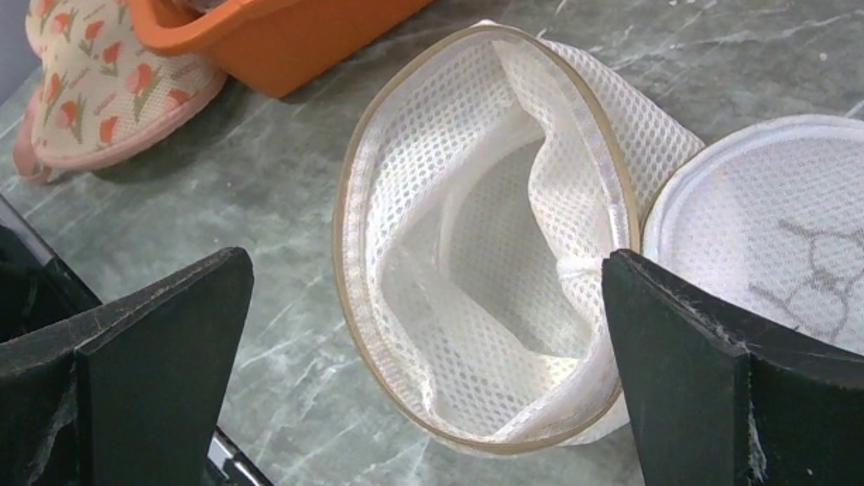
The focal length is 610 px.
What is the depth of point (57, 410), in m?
0.076
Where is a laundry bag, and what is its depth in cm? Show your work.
Pixel: (541, 188)
Edges: (446, 441), (552, 43)
Size in the image = sqrt((552 - 446)^2 + (441 - 43)^2) = 412 px
Actual size: about 17.6 cm
Depth = focal length * actual size / size in the image = 610 * 17.6 / 412 = 26.1 cm
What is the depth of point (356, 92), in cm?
44.3
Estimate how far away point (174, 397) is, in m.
0.107
